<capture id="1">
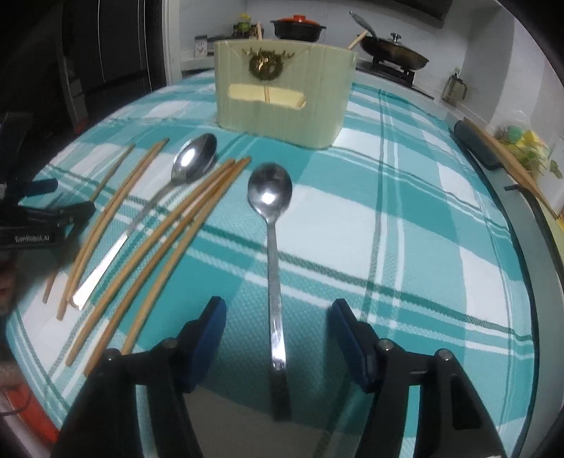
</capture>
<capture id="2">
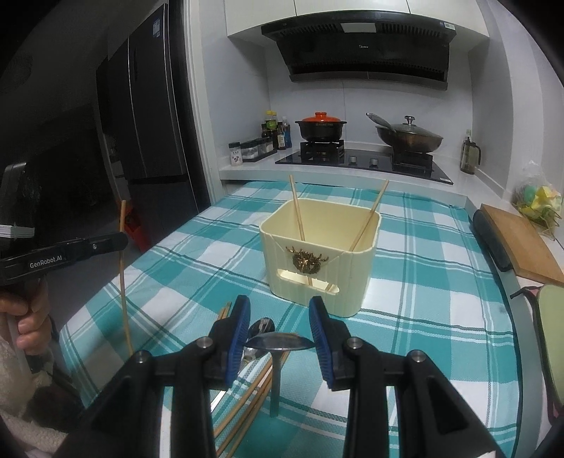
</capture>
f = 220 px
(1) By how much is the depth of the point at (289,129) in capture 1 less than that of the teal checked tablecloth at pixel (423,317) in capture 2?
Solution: 51 mm.
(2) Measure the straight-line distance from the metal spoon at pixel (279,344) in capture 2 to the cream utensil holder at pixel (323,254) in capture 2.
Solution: 173 mm.
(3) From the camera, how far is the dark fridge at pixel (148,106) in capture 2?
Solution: 835 mm.
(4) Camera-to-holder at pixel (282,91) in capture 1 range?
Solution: 186 mm.
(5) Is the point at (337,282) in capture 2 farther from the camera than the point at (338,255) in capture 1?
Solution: Yes.
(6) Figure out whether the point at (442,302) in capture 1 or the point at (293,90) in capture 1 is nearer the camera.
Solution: The point at (442,302) in capture 1.
